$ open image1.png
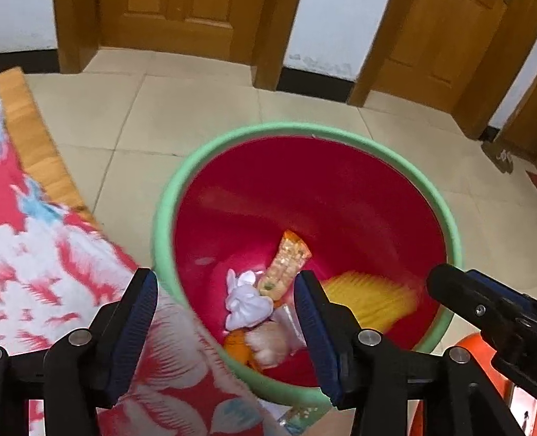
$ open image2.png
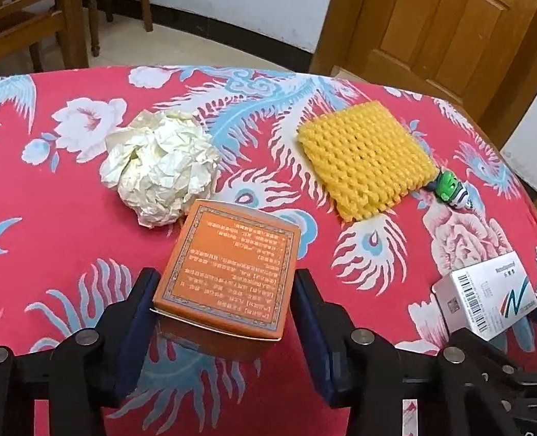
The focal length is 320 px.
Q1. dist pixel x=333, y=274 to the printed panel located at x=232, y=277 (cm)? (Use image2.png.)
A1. 8.0 centimetres

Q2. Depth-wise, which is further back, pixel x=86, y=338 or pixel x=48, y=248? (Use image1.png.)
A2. Pixel x=48, y=248

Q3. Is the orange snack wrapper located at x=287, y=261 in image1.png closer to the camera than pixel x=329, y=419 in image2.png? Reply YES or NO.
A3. NO

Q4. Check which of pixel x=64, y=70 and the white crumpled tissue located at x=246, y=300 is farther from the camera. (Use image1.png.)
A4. Pixel x=64, y=70

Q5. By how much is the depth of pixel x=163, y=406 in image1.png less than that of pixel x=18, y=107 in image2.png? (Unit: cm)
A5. 6.2 centimetres

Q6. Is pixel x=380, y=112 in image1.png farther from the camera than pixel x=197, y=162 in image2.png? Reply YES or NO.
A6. YES

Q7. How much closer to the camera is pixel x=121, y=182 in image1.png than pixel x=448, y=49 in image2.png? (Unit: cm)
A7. 31.9 centimetres

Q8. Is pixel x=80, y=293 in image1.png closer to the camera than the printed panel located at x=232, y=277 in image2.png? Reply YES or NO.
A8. NO

